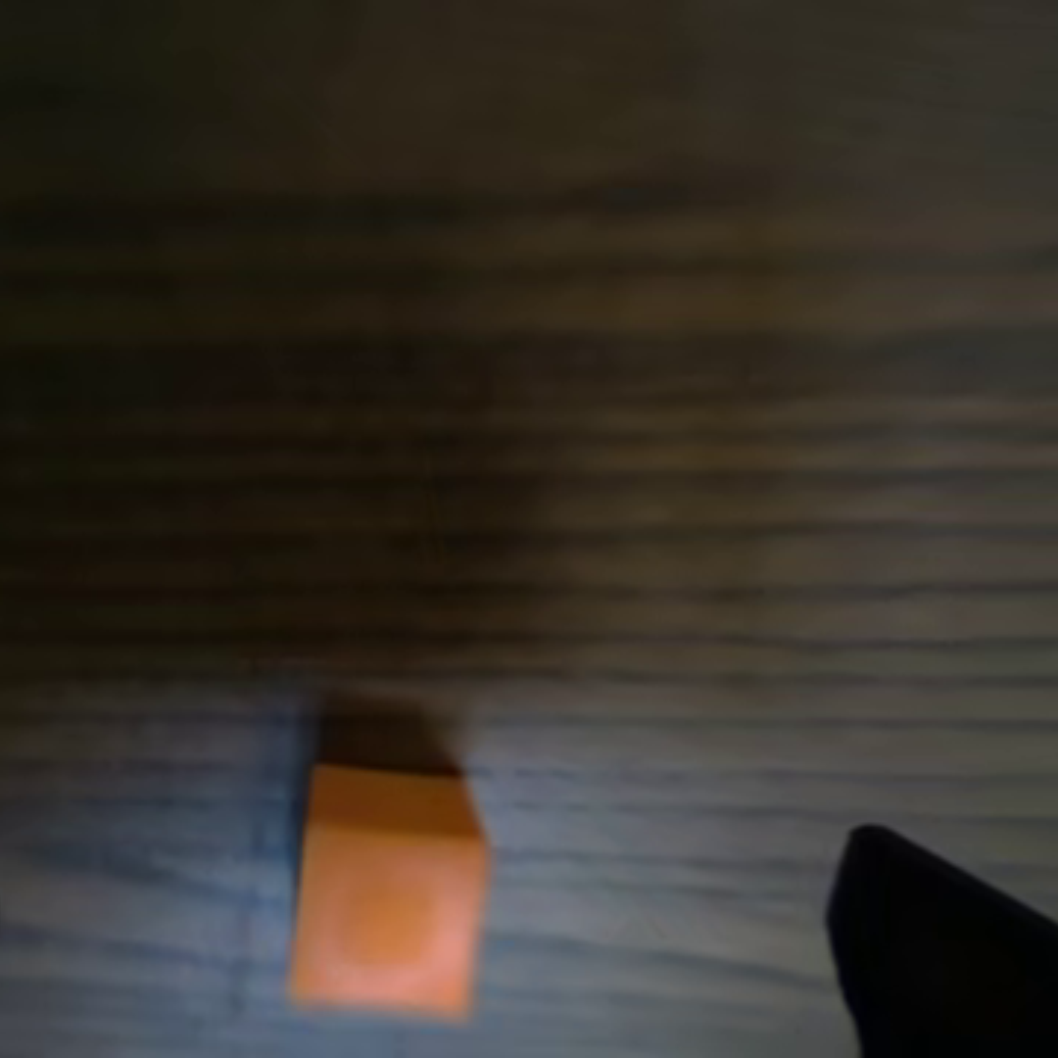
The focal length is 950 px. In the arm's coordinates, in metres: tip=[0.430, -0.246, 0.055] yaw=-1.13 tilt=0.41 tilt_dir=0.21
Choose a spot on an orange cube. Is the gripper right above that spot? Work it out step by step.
Orange cube: at (398, 862)
Spot straight below the gripper: (371, 725)
Gap right in the image ≈ 0.003 m
Gap up in the image ≈ -0.012 m
Image right, in the arm's axes = (cos(yaw), sin(yaw)) = (cos(-1.13), sin(-1.13)) = (0.427, -0.904)
Image up, in the arm's axes = (-sin(yaw), cos(yaw)) = (0.904, 0.427)
Move = gap right × image right + gap up × image up = 0.003 × (0.427, -0.904) + (-0.012) × (0.904, 0.427) = (-0.010, -0.008) m
New position = tip + move = (0.430, -0.246) + (-0.010, -0.008) = (0.420, -0.254) m
Length of the move = √((-0.010)² + (-0.008)²) = 0.013 m
Lined up (within 0.02 m)? 0.013 < 0.02, so yes
